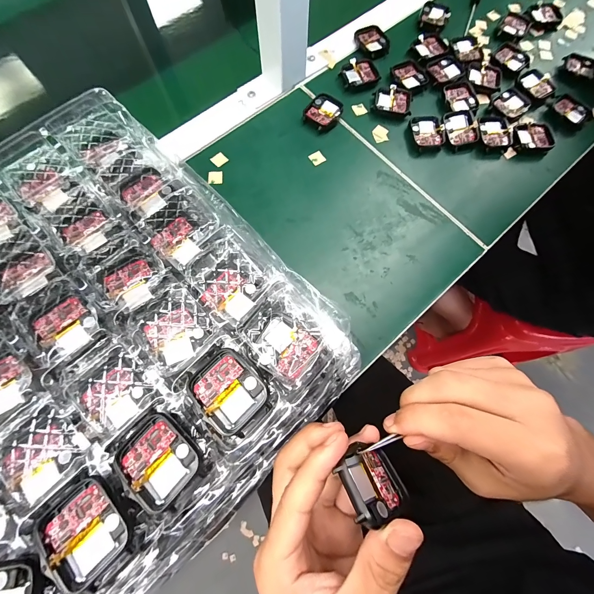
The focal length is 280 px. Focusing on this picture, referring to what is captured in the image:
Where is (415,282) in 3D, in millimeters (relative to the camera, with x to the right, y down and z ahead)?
(121, -15, 287)

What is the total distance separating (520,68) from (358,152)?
9.64 inches

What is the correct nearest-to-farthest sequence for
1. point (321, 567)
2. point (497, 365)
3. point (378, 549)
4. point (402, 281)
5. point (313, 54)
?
point (378, 549) < point (321, 567) < point (497, 365) < point (402, 281) < point (313, 54)

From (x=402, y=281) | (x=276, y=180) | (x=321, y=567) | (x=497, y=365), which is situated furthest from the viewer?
(x=276, y=180)

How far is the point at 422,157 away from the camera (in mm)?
325

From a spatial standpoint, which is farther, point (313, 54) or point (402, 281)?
point (313, 54)

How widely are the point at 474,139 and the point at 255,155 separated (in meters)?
0.255

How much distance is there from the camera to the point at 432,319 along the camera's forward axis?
83.6cm

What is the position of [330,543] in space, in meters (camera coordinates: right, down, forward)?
(0.021, 0.157, 0.180)

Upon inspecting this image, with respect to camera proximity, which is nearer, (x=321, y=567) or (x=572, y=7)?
(x=321, y=567)

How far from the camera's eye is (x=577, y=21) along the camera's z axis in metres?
0.387

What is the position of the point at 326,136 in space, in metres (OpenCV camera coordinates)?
(0.035, -0.190, 0.335)

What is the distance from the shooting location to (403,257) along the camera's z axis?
0.295 m

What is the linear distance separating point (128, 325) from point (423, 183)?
1.062ft

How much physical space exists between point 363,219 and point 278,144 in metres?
0.133

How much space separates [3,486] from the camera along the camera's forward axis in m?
0.158

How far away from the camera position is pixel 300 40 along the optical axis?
1.012 ft

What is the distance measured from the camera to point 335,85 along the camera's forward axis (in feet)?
1.147

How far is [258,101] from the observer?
34.2 cm

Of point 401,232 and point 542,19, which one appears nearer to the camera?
point 401,232

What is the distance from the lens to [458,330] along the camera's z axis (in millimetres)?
766

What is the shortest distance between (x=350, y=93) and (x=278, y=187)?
160mm

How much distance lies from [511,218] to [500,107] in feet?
0.498
